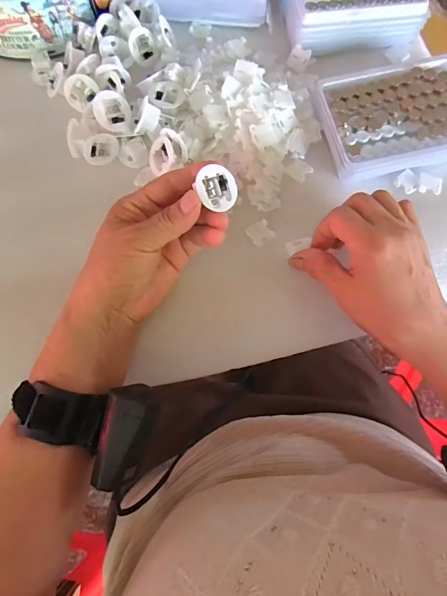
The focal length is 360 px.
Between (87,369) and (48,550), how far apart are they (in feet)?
0.40

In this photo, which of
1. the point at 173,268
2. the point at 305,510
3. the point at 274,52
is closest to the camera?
the point at 305,510

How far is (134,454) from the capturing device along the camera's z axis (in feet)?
0.82

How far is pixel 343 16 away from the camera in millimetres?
341

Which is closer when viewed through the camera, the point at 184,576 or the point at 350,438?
the point at 184,576

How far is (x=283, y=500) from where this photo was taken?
248 millimetres

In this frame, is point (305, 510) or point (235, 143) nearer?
point (305, 510)

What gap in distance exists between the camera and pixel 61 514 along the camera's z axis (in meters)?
0.25

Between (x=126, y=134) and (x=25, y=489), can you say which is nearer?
(x=25, y=489)

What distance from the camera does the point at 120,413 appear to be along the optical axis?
9.77 inches

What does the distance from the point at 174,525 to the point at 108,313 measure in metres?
0.15

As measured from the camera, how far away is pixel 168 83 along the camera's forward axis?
343 millimetres

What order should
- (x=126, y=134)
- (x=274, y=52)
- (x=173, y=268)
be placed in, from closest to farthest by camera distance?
1. (x=173, y=268)
2. (x=126, y=134)
3. (x=274, y=52)

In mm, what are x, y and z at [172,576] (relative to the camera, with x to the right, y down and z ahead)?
(-26, 144, 187)

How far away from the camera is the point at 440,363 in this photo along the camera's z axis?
24.4 centimetres

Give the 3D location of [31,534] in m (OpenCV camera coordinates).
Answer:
(-0.125, 0.154, 0.236)

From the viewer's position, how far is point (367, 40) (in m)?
0.36

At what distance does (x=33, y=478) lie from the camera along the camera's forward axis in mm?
241

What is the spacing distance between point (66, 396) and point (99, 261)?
9.5 cm

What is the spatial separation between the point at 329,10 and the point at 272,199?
0.626ft

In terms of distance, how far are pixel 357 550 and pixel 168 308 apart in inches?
8.15

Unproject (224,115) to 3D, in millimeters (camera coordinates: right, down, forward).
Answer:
(0, -164, 324)

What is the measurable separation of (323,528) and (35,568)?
0.616 ft
